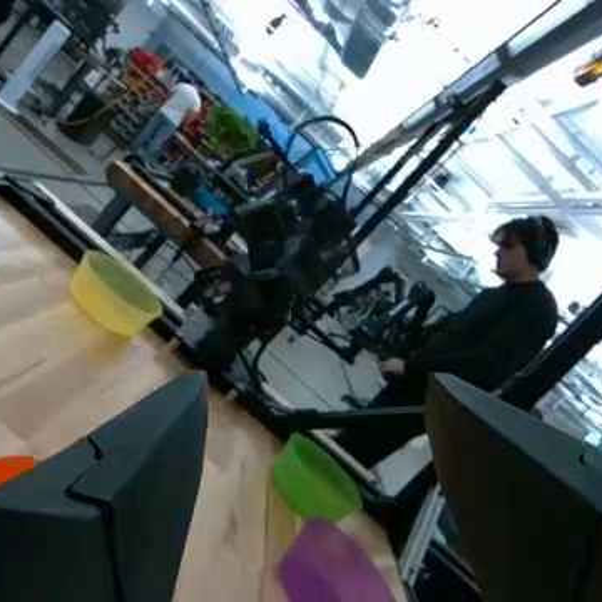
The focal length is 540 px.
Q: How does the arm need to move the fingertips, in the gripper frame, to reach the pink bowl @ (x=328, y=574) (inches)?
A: right by 1.3, then down by 12.8, then forward by 10.4
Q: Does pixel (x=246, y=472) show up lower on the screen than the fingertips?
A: yes
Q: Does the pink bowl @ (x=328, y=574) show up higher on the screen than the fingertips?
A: no
